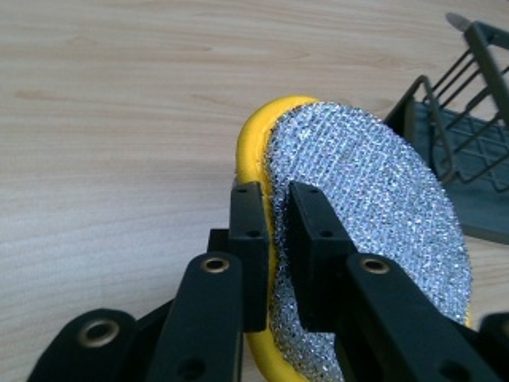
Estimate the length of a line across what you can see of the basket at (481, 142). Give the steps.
Actual size ≈ 14.7 cm
Edge pixels: (481, 23), (481, 236)
Apparent size = 236 − 23 = 213 px
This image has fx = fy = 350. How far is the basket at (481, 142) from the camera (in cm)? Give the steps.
Depth = focal length × actual size ÷ apparent size = 350 × 14.7 ÷ 213 = 24.2 cm
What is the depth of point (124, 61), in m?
0.27
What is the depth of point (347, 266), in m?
0.07
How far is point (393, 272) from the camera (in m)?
0.07
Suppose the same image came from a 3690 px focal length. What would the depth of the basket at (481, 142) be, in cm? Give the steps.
Depth = focal length × actual size ÷ apparent size = 3690 × 14.7 ÷ 213 = 254.7 cm
